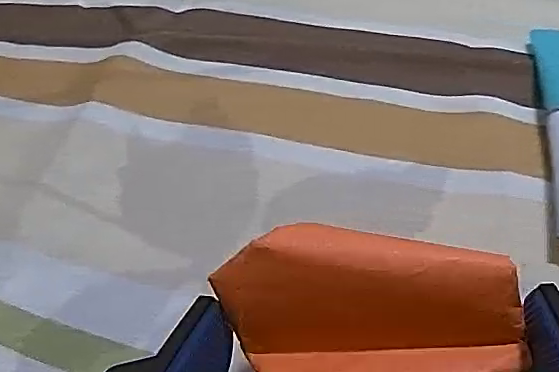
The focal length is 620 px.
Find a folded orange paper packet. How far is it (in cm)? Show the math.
Position in the image: (367, 331)
Edge pixels: (233, 327), (518, 284)
Span in pixels = sqrt((518 - 233)**2 + (327 - 284)**2) = 288 px
True span ~ 5.5 cm
Distance from the camera = focal length * true span / span in pixels = 620 * 5.5 / 288 = 11.8 cm
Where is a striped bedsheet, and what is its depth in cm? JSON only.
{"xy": [67, 41], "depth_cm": 22.6}
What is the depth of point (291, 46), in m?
0.22
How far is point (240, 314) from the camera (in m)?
0.11
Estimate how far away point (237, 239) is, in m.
0.16
